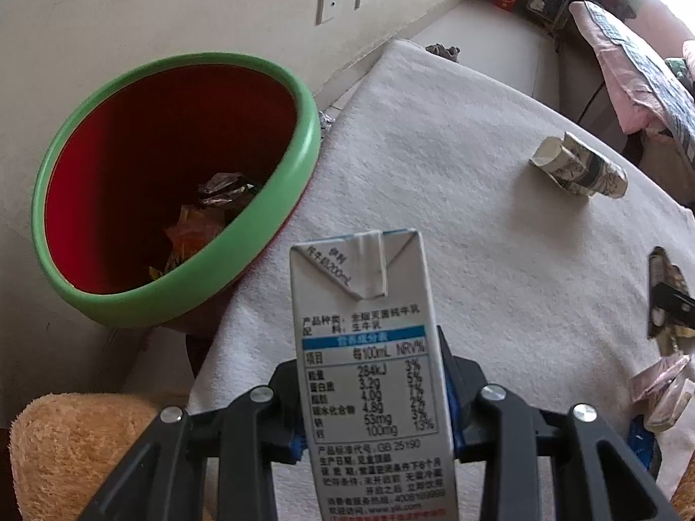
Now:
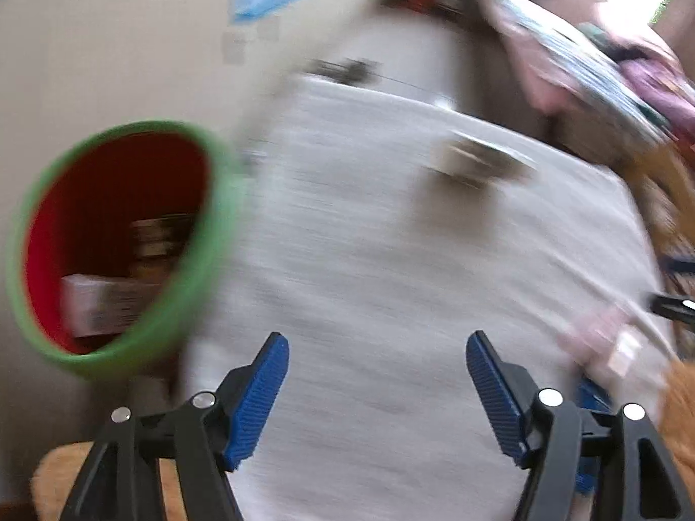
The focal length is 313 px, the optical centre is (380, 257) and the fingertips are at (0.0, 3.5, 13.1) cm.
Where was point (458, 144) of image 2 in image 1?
[556, 138]
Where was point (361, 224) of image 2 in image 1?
[446, 203]
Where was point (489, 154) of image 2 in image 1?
[585, 157]
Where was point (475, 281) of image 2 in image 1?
[557, 293]
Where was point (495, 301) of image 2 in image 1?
[572, 320]
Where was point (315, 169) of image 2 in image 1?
[403, 134]
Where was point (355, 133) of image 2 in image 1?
[448, 105]
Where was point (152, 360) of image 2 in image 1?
[184, 312]
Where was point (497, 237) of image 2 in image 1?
[583, 249]
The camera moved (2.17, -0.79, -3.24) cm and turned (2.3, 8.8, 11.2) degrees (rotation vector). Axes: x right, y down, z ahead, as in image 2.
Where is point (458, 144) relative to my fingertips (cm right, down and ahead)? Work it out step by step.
Same point in image 1: (556, 138)
Lens distortion: too large to triangulate
Depth by eye ≈ 28.1 cm
Right of the camera ≈ 7.5 cm
Down from the camera ≈ -10.9 cm
Offset = (right, down, depth) − fingertips = (7.5, -10.9, 28.1) − (0.0, 3.5, 13.1) = (7.5, -14.4, 15.0) cm
Would closing now pinch that exact spot? no
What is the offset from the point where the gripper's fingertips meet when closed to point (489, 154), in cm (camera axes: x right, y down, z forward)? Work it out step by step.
Same point in image 1: (585, 157)
Lens distortion: too large to triangulate
Depth by eye ≈ 28.0 cm
Right of the camera ≈ 10.6 cm
Down from the camera ≈ -10.0 cm
Offset = (right, down, depth) − fingertips = (10.6, -10.0, 28.0) − (0.0, 3.5, 13.1) = (10.6, -13.5, 14.9) cm
Would closing now pinch that exact spot? no
